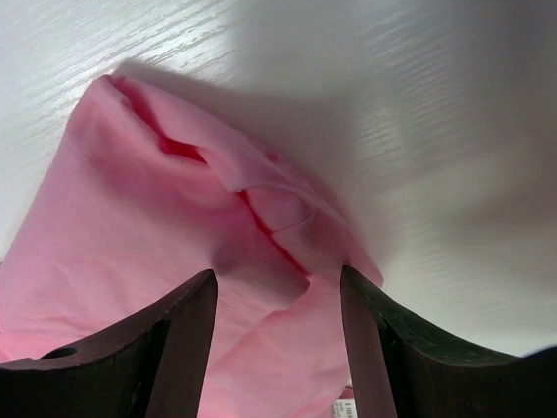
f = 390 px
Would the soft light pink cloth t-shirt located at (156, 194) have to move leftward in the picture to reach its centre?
No
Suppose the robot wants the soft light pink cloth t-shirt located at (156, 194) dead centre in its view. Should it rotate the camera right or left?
Left
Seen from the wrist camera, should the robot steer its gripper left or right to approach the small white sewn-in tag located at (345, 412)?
Right
